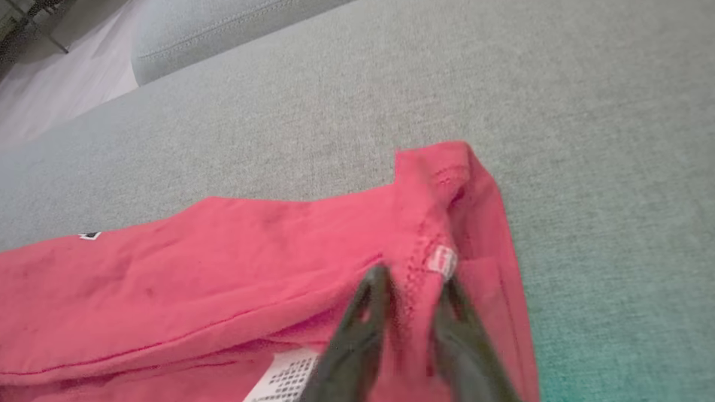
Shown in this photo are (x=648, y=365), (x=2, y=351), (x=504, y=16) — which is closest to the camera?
(x=648, y=365)

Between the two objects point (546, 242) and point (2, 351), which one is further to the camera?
point (2, 351)

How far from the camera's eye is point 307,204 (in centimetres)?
16.7

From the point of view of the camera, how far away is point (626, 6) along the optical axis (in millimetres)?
183

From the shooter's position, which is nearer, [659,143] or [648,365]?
[648,365]

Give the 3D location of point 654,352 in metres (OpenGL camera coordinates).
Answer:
(0.090, -0.046, -0.098)

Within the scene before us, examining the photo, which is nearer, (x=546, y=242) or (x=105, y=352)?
(x=546, y=242)

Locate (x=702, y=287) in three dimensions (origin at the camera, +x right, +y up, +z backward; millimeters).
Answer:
(109, -27, -101)

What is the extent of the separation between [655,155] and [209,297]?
0.181 meters

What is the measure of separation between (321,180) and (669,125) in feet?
0.495

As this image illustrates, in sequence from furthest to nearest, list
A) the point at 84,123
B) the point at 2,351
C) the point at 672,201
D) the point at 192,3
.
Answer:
the point at 192,3, the point at 84,123, the point at 2,351, the point at 672,201

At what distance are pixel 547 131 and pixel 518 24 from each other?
0.084 metres

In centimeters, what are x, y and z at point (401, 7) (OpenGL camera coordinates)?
(3.1, 13.2, -26.7)

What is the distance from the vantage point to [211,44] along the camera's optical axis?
1.644 feet

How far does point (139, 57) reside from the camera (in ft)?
1.791

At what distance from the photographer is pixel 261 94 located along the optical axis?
260 mm

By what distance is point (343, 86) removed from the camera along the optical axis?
228 mm

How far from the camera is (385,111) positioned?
20.0cm

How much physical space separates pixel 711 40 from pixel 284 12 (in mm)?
424

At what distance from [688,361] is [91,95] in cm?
181.4

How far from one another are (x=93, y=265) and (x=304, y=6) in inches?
14.98

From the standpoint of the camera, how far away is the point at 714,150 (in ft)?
0.402

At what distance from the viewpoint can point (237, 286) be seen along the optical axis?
0.486 ft
